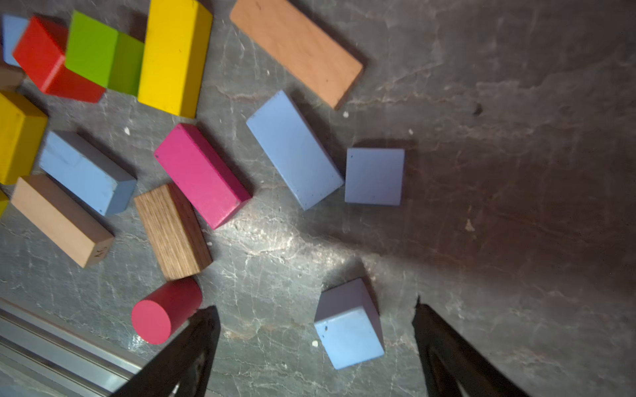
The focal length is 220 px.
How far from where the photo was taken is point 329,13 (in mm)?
126

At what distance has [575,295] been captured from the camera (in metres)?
0.127

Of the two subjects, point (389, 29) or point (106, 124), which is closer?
point (389, 29)

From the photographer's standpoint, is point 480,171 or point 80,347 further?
point 80,347

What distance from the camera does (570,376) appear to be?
0.134 m

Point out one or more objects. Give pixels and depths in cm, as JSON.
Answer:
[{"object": "small blue cube", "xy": [350, 330], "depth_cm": 12.1}]

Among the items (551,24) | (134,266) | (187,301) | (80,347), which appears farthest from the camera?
(80,347)

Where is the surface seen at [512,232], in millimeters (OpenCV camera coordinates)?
(114, 20, 127)

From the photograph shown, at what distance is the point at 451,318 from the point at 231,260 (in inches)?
5.94

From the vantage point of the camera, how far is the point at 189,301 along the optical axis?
158 millimetres

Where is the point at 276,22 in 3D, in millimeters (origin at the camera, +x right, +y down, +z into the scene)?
(-20, -85, 118)

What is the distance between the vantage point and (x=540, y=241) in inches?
4.95

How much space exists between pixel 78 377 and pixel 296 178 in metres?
0.282

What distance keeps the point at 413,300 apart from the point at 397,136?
97mm

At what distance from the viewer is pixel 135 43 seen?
0.127 metres

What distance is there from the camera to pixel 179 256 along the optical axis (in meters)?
0.150

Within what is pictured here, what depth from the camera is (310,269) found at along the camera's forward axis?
15.2 centimetres

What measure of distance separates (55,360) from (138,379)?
0.863 feet
